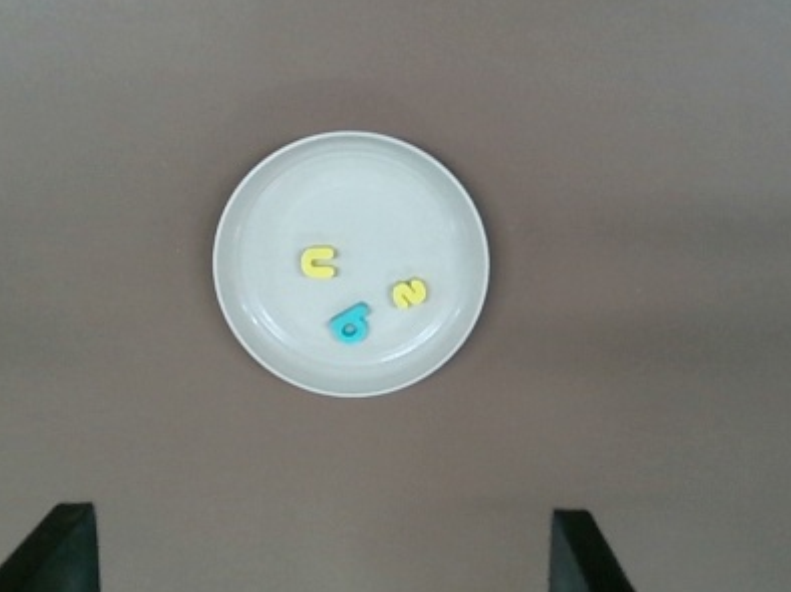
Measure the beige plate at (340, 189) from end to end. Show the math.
Real size ≈ 19.9 cm
Edge pixels: (213, 263), (488, 263)
Apparent size = 488 - 213 = 275 px
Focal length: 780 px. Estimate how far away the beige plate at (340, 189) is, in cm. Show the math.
Depth = focal length × real size / apparent size = 780 × 19.9 / 275 = 56.4 cm
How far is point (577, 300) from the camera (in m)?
0.584
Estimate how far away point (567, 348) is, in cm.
59.2
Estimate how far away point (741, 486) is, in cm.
61.4
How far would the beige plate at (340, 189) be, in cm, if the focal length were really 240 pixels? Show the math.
Depth = focal length × real size / apparent size = 240 × 19.9 / 275 = 17.4 cm
